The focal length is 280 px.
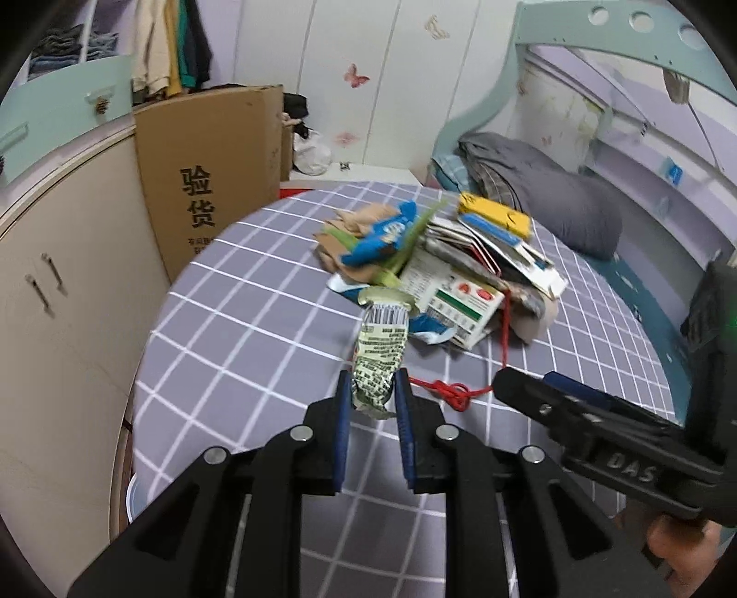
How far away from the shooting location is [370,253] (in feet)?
0.73

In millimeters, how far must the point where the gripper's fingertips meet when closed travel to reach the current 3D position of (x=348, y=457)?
51

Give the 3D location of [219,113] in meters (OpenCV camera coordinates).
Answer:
(-0.438, -0.557, 0.586)

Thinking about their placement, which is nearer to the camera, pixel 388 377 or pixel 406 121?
pixel 388 377

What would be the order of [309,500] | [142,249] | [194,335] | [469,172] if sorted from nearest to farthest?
[309,500] → [194,335] → [142,249] → [469,172]

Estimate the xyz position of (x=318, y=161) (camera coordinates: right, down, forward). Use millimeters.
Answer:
(-258, -709, 1237)

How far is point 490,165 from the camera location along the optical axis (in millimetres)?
1103

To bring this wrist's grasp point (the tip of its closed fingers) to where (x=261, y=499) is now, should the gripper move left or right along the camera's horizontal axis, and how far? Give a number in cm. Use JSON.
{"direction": "left", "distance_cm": 2.5}

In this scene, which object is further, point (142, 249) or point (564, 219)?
point (564, 219)

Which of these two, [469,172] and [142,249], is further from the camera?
[469,172]

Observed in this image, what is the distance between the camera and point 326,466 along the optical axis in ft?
0.22

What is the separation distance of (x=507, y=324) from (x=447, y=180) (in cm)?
140.2

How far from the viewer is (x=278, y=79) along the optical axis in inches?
41.04

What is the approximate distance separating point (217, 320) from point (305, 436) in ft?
0.50

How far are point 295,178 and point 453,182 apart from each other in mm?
802

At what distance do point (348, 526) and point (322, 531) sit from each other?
1.4 centimetres

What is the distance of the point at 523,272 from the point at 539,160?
1481 mm

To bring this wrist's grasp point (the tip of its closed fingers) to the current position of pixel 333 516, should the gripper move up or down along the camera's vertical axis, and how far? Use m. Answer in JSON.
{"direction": "down", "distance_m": 0.073}

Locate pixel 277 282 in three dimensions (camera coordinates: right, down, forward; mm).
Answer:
(-78, -20, 228)

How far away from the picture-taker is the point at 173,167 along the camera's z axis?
666 millimetres

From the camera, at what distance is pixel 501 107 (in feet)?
4.01

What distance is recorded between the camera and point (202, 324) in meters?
0.18

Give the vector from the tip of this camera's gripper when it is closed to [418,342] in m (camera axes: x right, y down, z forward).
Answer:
(0.035, -0.008, 0.077)

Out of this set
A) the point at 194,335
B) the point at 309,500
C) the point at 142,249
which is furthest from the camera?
the point at 142,249

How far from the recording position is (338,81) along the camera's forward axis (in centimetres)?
111.0

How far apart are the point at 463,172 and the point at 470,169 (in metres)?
0.05

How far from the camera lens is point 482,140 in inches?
49.68
